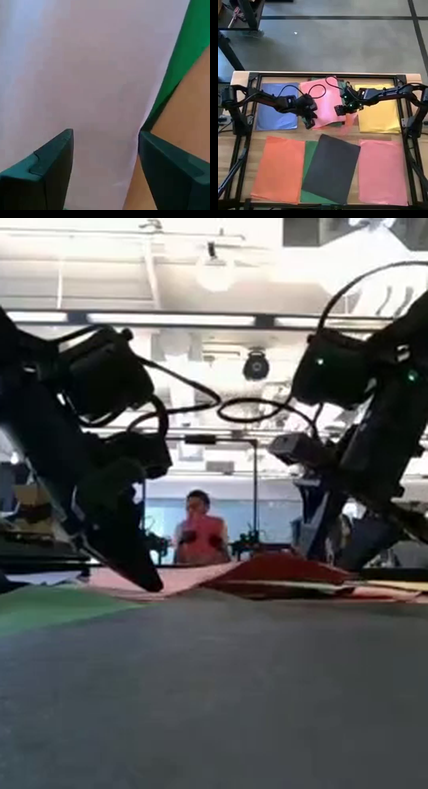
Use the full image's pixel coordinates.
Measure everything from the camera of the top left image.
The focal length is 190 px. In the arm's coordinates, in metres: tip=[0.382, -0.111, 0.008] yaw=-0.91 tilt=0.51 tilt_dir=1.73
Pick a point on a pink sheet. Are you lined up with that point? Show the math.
Pink sheet: at (78, 76)
Spot straight below the gripper: (116, 131)
Error right in the image ≈ -0.027 m
Error up in the image ≈ 0.036 m
Image right, in the arm's axes = (cos(yaw), sin(yaw)) = (cos(-0.91), sin(-0.91)) = (0.614, -0.790)
Image up, in the arm's axes = (-sin(yaw), cos(yaw)) = (0.790, 0.614)
Move = error right × image right + error up × image up = -0.027 × (0.614, -0.790) + 0.036 × (0.790, 0.614) = (0.012, 0.043) m
Goal = tip + move = (0.382, -0.111) + (0.012, 0.043) = (0.394, -0.068) m
Length of the move = √(0.012² + 0.043²) = 0.045 m
Lined up (within 0.02 m)? 0.045 ≥ 0.02, so no
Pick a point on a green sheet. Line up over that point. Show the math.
Green sheet: at (206, 29)
Spot straight below the gripper: (116, 131)
Error right in the image ≈ 0.047 m
Error up in the image ≈ 0.059 m
Image right, in the arm's axes = (cos(yaw), sin(yaw)) = (cos(-0.91), sin(-0.91)) = (0.614, -0.790)
Image up, in the arm's axes = (-sin(yaw), cos(yaw)) = (0.790, 0.614)
Move = error right × image right + error up × image up = 0.047 × (0.614, -0.790) + 0.059 × (0.790, 0.614) = (0.075, -0.001) m
Goal = tip + move = (0.382, -0.111) + (0.075, -0.001) = (0.457, -0.112) m
Length of the move = √(0.075² + (-0.001)²) = 0.075 m
Lined up before moving (within 0.02 m)? 0.075 ≥ 0.02, so no
